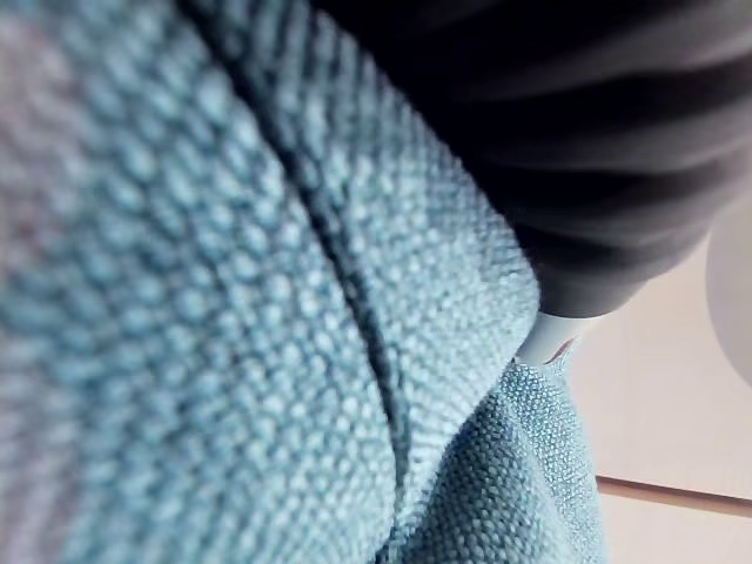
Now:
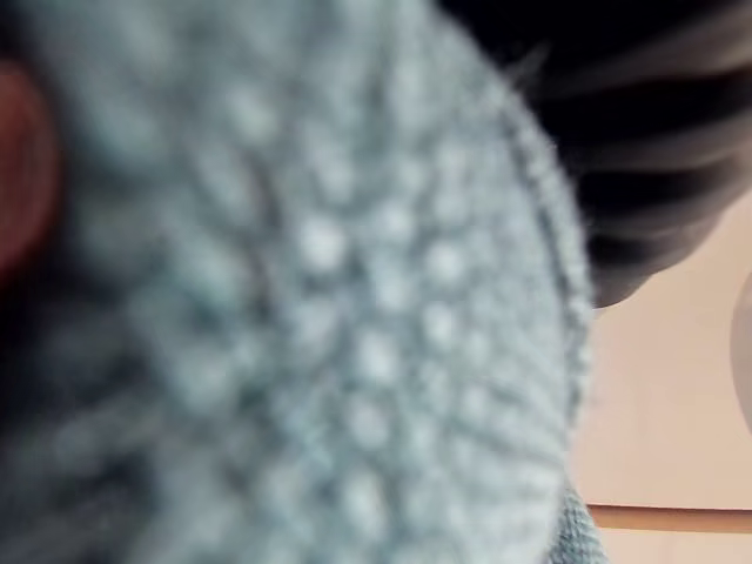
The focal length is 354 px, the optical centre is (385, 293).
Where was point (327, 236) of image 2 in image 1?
out of view
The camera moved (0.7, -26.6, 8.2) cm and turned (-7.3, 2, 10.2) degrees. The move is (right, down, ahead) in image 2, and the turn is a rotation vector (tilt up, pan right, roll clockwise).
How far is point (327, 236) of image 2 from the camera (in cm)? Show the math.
Match in image 1: out of view, so can't triangulate
Depth: about 7.0 cm
